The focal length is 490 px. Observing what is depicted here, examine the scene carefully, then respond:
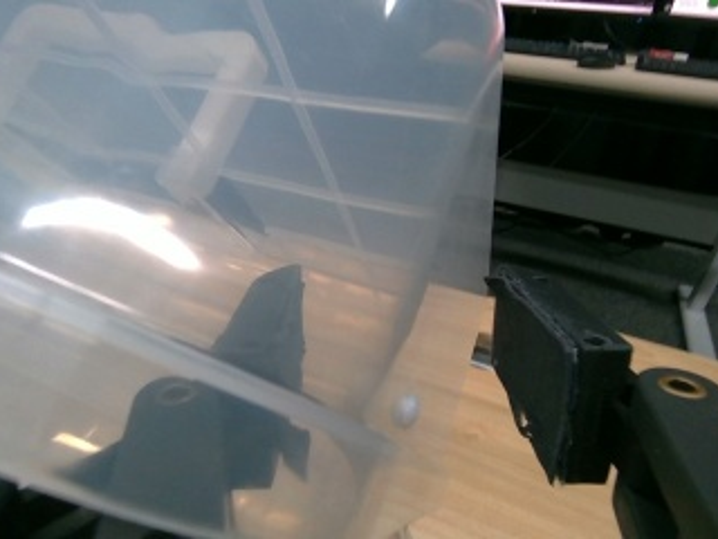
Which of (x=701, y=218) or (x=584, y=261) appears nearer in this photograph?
(x=701, y=218)

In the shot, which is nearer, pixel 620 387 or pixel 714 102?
pixel 620 387

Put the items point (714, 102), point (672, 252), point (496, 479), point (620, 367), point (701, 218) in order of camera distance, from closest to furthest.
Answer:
1. point (620, 367)
2. point (496, 479)
3. point (714, 102)
4. point (701, 218)
5. point (672, 252)

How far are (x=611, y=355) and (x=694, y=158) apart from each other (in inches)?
80.02

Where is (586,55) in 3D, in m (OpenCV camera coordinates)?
(0.581, -0.547, 1.235)

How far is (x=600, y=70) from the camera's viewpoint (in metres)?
1.15

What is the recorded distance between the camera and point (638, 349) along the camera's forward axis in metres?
0.44

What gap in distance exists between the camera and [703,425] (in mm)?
60

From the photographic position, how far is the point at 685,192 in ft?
4.91

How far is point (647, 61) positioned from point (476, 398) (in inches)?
45.94

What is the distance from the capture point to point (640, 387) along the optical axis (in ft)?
0.22

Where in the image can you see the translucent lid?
[167,225]

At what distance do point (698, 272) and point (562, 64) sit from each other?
1.13 m

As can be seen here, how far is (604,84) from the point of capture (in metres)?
1.03

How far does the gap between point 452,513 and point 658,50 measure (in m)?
1.51

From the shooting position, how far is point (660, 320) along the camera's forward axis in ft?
5.17

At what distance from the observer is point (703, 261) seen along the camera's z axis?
6.165 ft

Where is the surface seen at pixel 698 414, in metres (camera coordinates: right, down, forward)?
(0.044, 0.019, 0.062)
